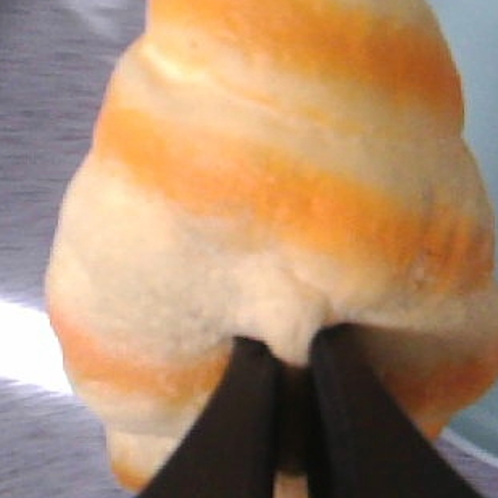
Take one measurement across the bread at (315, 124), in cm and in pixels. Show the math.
Actual size: about 5.8 cm
Endpoints: (77, 174), (462, 94)
Size in pixels = sqrt((462 - 77)^2 + (174 - 94)^2) = 393 px
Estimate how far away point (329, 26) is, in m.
0.105
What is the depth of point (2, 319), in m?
0.280
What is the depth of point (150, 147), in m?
0.105
